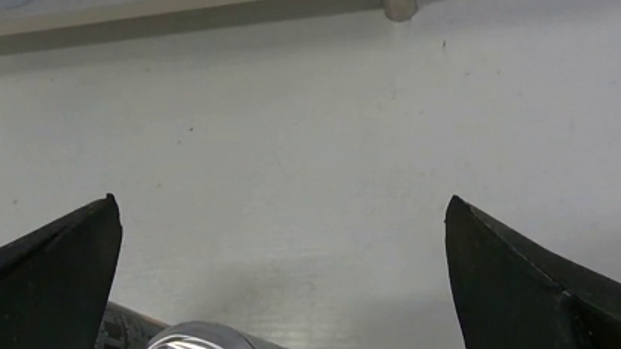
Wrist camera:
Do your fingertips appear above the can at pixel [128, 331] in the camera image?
Yes.
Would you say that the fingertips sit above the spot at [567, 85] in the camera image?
No.
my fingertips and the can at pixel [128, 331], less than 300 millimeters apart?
Yes.
